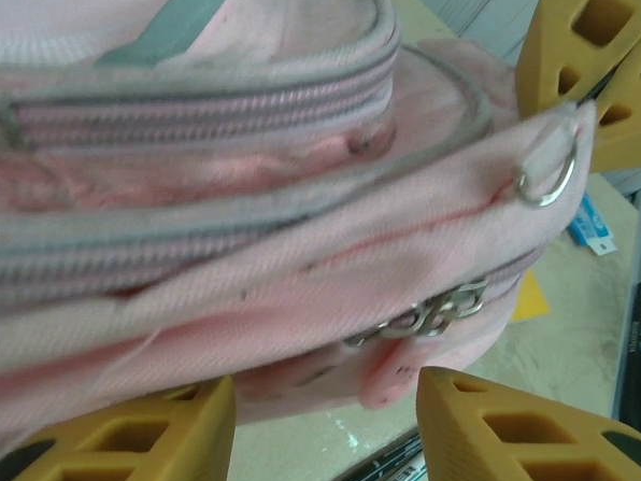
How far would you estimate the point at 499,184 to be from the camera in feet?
0.248

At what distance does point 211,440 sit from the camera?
0.256ft

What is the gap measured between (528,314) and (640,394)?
0.143m

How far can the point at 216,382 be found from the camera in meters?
0.084

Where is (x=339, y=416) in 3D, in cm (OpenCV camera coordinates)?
(1.1, 10.5, 25.1)

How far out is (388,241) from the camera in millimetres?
72

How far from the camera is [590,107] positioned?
0.308 feet

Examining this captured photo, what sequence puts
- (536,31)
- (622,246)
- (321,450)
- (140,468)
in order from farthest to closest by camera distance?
1. (622,246)
2. (321,450)
3. (536,31)
4. (140,468)

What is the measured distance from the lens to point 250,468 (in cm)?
21.7

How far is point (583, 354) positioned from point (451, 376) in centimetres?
37.0

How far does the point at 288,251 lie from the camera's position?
0.067 m

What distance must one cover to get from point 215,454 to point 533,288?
0.344 m

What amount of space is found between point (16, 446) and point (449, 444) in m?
0.070

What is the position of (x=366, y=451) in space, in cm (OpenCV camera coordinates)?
(2.7, 12.5, 24.9)

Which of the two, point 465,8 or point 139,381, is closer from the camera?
point 139,381

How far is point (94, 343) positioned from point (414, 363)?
0.063 metres

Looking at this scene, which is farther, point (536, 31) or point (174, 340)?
point (536, 31)

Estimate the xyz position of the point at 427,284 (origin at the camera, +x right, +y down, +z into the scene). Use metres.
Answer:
(0.018, 0.008, 0.072)

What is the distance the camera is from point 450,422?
0.071 m

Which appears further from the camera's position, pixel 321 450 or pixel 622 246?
pixel 622 246

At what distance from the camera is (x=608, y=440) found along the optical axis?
6.1cm

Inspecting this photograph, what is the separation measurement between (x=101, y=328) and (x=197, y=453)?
0.086ft

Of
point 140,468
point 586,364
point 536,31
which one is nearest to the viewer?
point 140,468
